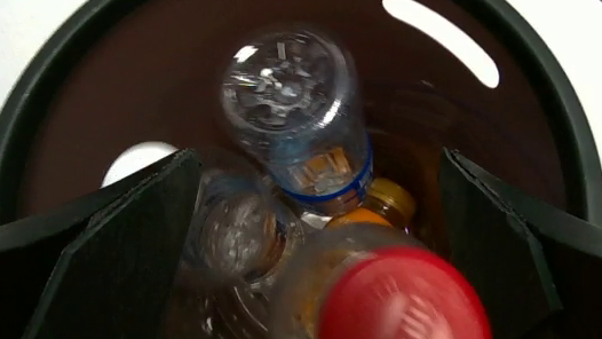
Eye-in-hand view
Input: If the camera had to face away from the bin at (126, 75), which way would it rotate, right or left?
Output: Right.
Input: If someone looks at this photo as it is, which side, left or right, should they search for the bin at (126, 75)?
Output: Left.
